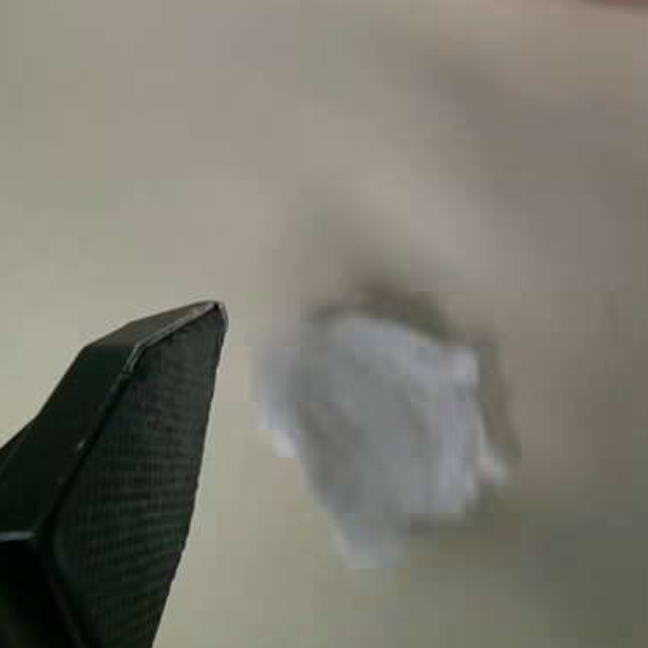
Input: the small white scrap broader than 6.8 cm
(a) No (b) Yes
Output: a
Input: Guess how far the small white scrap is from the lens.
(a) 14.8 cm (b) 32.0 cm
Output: a
